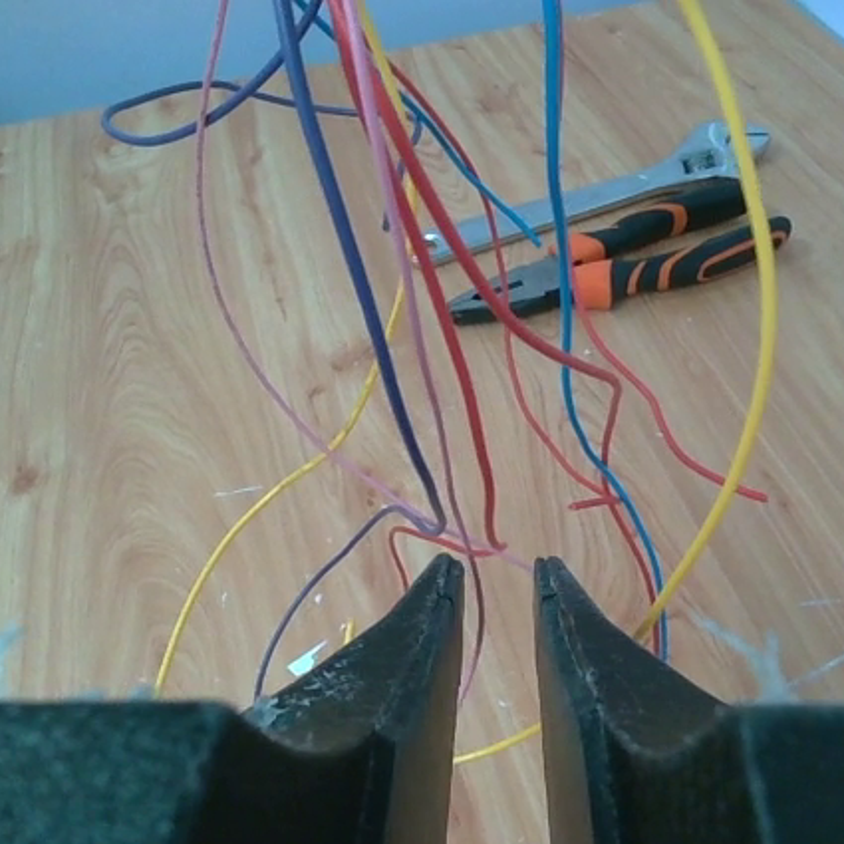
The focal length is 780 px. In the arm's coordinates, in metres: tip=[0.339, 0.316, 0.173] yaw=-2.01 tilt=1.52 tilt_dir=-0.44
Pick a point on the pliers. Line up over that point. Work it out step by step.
Pliers: pixel (608, 279)
Spot straight below the gripper: (488, 795)
Error right in the picture ≈ 0.060 m
Error up in the picture ≈ 0.253 m
Picture right, in the arm's axes = (cos(yaw), sin(yaw)) = (cos(-2.01), sin(-2.01)) = (-0.425, -0.905)
Picture up, in the arm's axes = (-sin(yaw), cos(yaw)) = (0.905, -0.425)
Move = error right × picture right + error up × picture up = 0.060 × (-0.425, -0.905) + 0.253 × (0.905, -0.425) = (0.203, -0.162) m
New position = tip + move = (0.339, 0.316) + (0.203, -0.162) = (0.542, 0.154) m
Length of the move = √(0.203² + (-0.162)²) = 0.260 m
Lined up before moving (within 0.02 m)? 0.260 ≥ 0.02, so no
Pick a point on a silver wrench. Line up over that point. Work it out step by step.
Silver wrench: pixel (703, 157)
Spot straight below the gripper: (488, 795)
Error right in the picture ≈ 0.131 m
Error up in the picture ≈ 0.375 m
Picture right, in the arm's axes = (cos(yaw), sin(yaw)) = (cos(-2.01), sin(-2.01)) = (-0.425, -0.905)
Picture up, in the arm's axes = (-sin(yaw), cos(yaw)) = (0.905, -0.425)
Move = error right × picture right + error up × picture up = 0.131 × (-0.425, -0.905) + 0.375 × (0.905, -0.425) = (0.284, -0.278) m
New position = tip + move = (0.339, 0.316) + (0.284, -0.278) = (0.623, 0.038) m
Length of the move = √(0.284² + (-0.278)²) = 0.397 m
Lined up before moving (within 0.02 m)? 0.397 ≥ 0.02, so no
